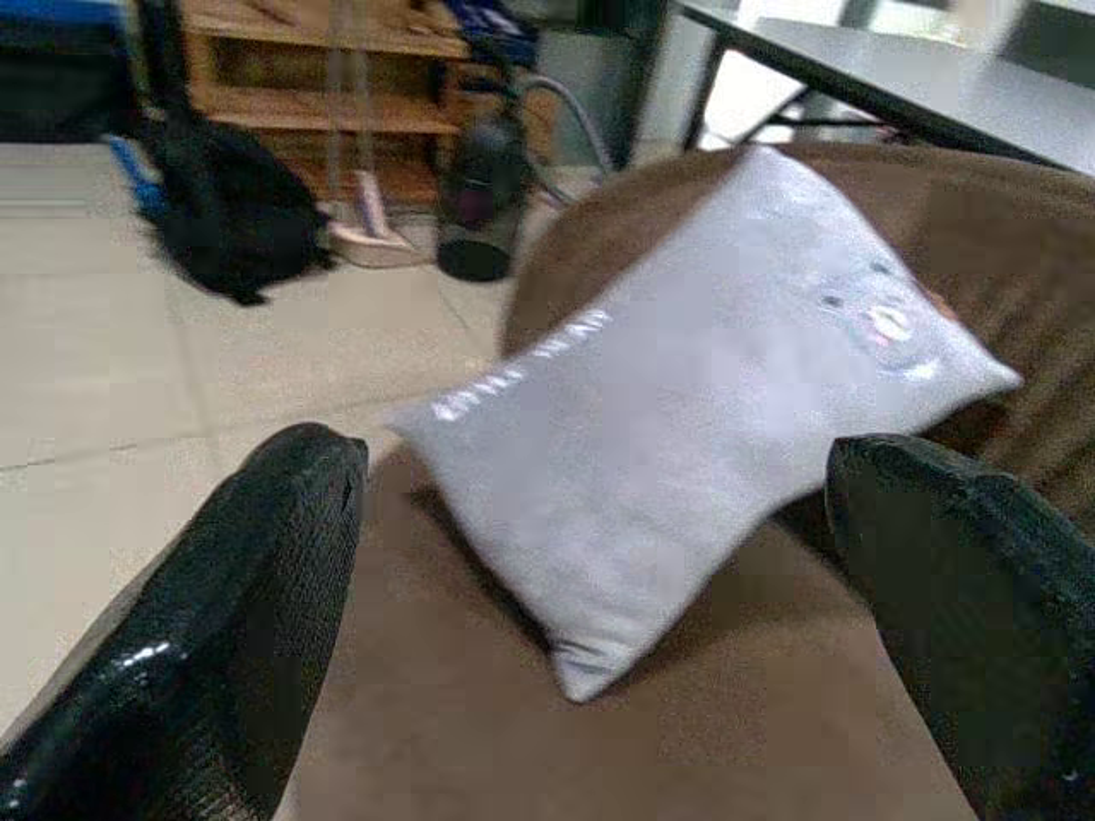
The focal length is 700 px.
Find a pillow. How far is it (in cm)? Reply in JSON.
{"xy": [609, 462], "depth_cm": 46.4}
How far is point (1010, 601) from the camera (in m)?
0.07
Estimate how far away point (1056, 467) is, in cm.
51.8
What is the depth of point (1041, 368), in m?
0.54
